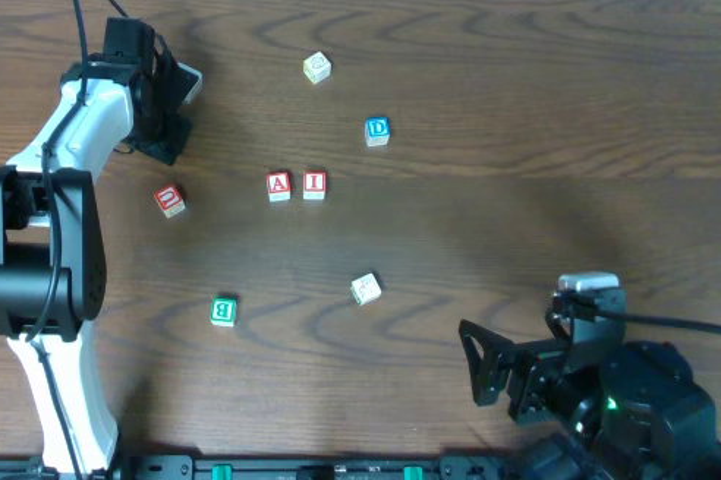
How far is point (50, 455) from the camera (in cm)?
65.3
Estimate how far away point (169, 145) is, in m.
0.87
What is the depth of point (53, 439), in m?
0.64
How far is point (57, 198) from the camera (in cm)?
51.4
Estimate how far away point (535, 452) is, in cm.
70.2
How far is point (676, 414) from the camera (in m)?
0.42
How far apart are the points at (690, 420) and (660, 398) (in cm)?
2.0
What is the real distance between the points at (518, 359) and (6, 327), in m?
0.42
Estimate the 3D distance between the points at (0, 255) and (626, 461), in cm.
49.3
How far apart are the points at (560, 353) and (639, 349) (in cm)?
9.5
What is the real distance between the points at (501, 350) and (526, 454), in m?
0.22
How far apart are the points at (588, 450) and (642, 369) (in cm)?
11.1
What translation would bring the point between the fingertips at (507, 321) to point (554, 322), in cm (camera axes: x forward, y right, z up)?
0.6, 4.8, -0.2
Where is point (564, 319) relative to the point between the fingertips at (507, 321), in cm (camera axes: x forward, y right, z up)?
-0.8, 5.3, 0.3
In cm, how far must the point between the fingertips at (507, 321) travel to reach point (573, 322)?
6.0
